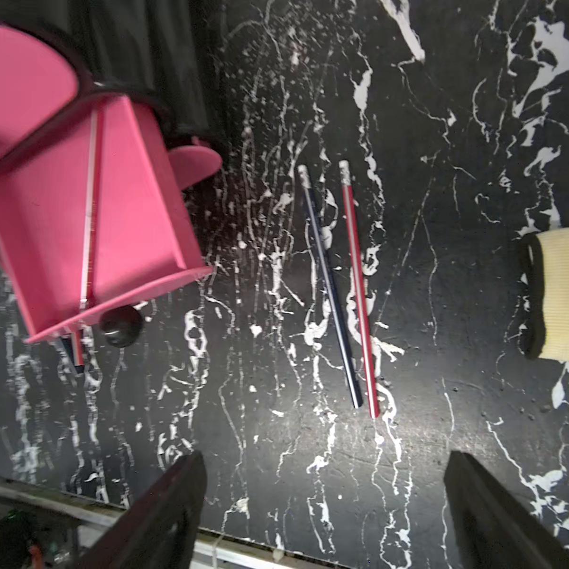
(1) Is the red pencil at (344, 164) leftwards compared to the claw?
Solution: No
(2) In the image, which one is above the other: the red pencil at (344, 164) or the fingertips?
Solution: The red pencil at (344, 164)
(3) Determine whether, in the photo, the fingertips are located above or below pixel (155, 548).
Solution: Above
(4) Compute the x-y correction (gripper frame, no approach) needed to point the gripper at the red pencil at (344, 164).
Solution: Right by 12mm, then up by 57mm
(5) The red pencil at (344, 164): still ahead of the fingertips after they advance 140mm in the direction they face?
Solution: Yes
